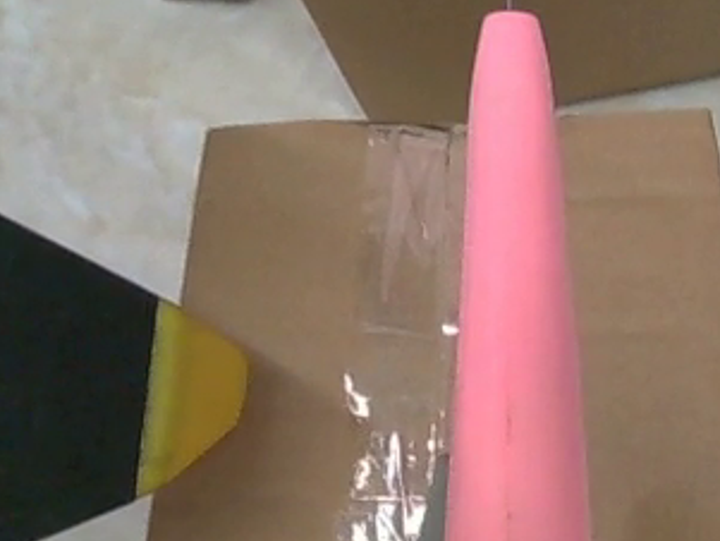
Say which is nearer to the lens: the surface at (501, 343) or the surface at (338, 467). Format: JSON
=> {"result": "surface at (501, 343)"}
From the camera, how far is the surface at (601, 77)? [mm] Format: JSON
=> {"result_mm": 393}
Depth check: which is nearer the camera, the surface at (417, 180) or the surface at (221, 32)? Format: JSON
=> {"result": "surface at (417, 180)"}
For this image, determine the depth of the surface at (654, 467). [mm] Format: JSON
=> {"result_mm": 193}
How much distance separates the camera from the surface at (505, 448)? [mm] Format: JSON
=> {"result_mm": 80}
